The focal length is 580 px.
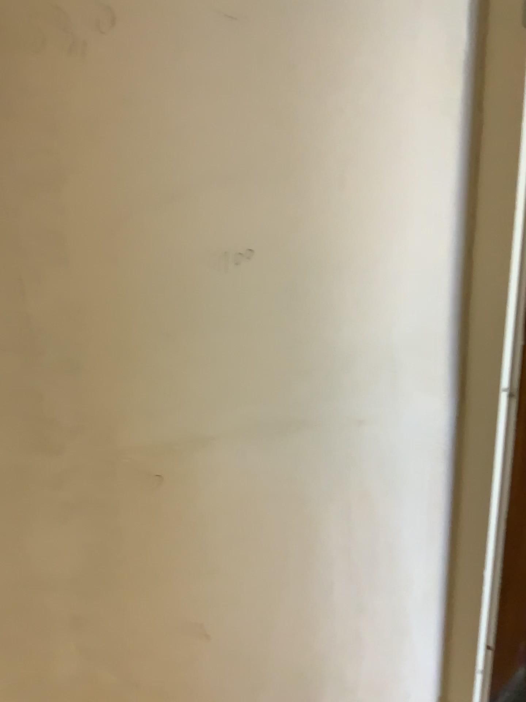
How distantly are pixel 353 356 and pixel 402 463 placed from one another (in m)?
0.17

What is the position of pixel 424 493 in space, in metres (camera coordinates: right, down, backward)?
(0.21, 0.20, -0.76)

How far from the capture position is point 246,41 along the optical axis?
557 mm

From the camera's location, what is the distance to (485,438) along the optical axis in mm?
734

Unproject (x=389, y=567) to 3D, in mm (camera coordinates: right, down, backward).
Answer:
(170, 300, -780)

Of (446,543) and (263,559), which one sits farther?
(446,543)

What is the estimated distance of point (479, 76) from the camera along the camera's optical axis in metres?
0.63

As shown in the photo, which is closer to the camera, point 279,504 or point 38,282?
point 38,282

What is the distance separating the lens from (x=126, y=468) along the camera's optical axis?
64cm

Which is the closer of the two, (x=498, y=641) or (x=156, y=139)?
(x=156, y=139)

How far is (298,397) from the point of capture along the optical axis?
67 centimetres

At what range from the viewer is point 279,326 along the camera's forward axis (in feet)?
2.12

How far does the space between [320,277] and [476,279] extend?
19cm

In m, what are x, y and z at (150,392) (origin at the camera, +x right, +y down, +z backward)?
(-0.12, 0.05, -0.62)

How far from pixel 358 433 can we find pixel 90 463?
1.04 ft

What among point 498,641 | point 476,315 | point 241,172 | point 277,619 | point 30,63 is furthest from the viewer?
point 498,641

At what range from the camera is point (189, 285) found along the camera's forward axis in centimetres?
60

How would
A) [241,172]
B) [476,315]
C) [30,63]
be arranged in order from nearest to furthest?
[30,63] → [241,172] → [476,315]

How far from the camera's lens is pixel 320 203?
62 centimetres

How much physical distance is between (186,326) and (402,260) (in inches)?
10.2

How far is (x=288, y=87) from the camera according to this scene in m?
0.58

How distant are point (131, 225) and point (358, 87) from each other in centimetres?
27

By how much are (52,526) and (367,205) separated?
0.49 m
